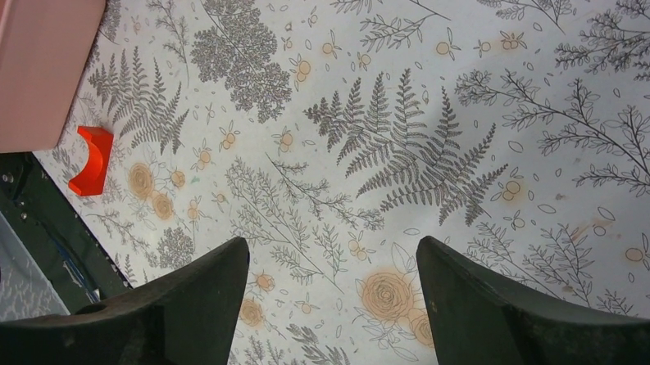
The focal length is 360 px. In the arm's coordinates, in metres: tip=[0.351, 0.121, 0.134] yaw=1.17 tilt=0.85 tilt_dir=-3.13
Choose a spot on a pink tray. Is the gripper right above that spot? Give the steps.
Pink tray: pixel (40, 32)
Where the gripper would land: (405, 205)
Error right in the picture ≈ -0.351 m
Error up in the picture ≈ 0.160 m
Picture right, in the arm's axes = (cos(yaw), sin(yaw)) = (cos(1.17), sin(1.17)) = (0.390, 0.921)
Picture up, in the arm's axes = (-sin(yaw), cos(yaw)) = (-0.921, 0.390)
Move = error right · picture right + error up · picture up = -0.351 · (0.390, 0.921) + 0.160 · (-0.921, 0.390) = (-0.284, -0.261) m
Target = tip + move = (0.351, 0.121) + (-0.284, -0.261) = (0.067, -0.140) m
Distance to move = √((-0.284)² + (-0.261)²) = 0.386 m
Lined up (within 0.02 m)? 0.386 ≥ 0.02, so no
